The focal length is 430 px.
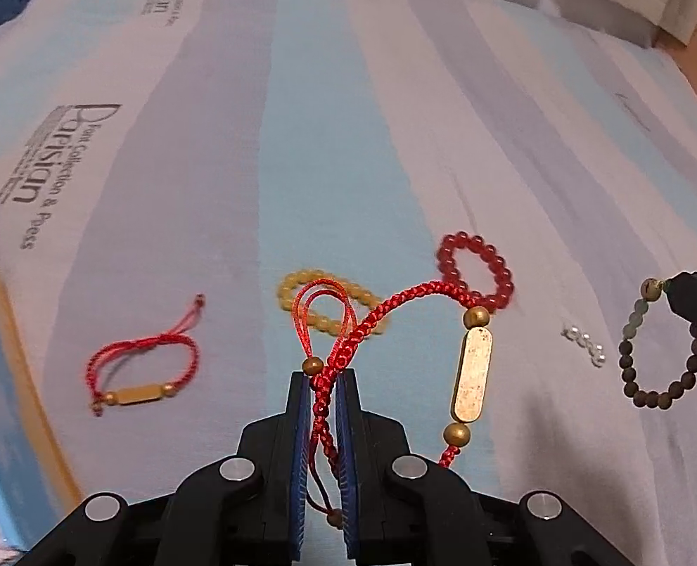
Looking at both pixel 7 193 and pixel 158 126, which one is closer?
pixel 7 193

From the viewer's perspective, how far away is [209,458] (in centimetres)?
22.4

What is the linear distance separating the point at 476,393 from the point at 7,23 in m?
1.149

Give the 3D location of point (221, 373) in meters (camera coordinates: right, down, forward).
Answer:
(-0.079, 0.057, 0.258)

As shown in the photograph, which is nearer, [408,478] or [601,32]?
[408,478]

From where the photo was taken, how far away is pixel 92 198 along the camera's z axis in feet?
1.107

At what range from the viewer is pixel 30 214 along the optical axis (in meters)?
0.312

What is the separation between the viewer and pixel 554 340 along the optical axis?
0.323m

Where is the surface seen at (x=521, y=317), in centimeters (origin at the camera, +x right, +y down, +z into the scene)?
(14.1, 2.8, 33.2)

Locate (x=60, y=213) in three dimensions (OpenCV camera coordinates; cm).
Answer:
(-25.5, -6.3, 31.9)

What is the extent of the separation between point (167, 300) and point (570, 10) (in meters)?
1.430

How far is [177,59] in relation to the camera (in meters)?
0.550

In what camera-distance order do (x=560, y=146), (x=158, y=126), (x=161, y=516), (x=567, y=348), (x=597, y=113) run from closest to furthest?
(x=161, y=516) < (x=567, y=348) < (x=158, y=126) < (x=560, y=146) < (x=597, y=113)

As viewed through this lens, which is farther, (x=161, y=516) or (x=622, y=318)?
(x=622, y=318)

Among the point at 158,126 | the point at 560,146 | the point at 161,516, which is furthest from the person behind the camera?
the point at 560,146

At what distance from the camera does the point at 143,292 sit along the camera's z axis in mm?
285

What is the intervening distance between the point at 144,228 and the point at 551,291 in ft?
1.164

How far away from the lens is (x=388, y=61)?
636 mm

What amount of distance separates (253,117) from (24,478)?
437 millimetres

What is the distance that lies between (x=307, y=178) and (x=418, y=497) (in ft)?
1.189

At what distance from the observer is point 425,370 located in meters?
0.287

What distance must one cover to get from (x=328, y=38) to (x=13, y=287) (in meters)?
0.627

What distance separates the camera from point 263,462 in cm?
8.1
